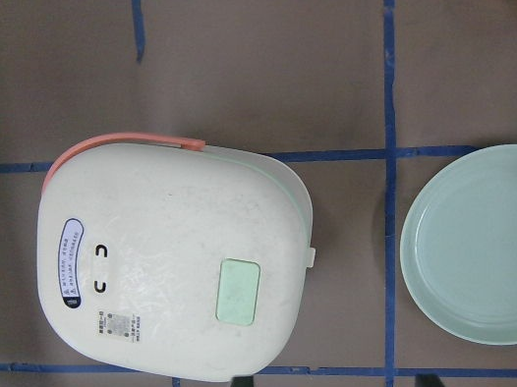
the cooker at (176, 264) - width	19 cm.
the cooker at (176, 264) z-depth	30 cm.
